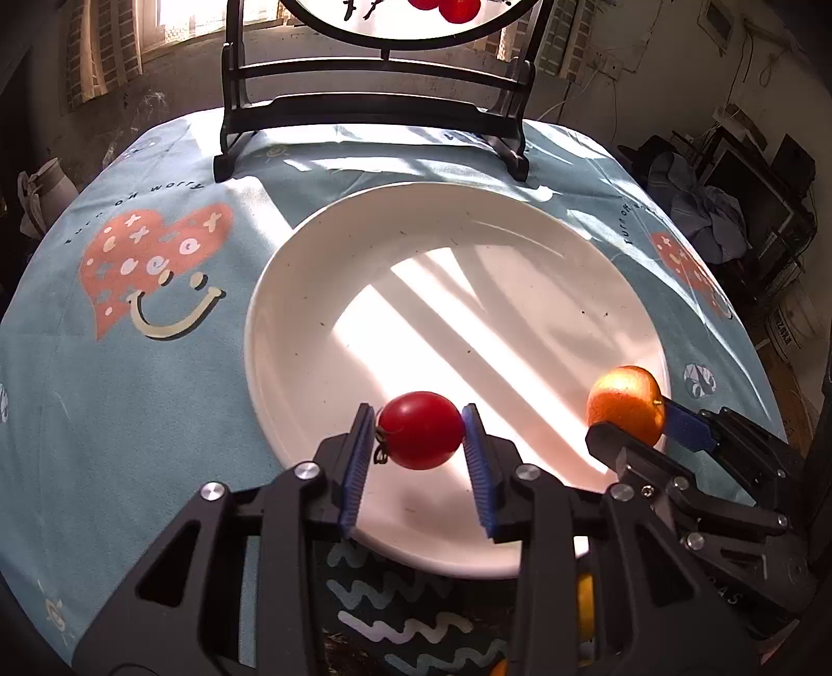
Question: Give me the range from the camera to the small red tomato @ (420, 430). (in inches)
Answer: 4.8 inches.

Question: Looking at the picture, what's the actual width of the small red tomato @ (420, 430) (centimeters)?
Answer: 3.4 centimeters.

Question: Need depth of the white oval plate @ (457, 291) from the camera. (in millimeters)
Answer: 209 millimeters.

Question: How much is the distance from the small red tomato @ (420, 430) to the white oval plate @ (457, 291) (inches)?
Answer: 4.4 inches.

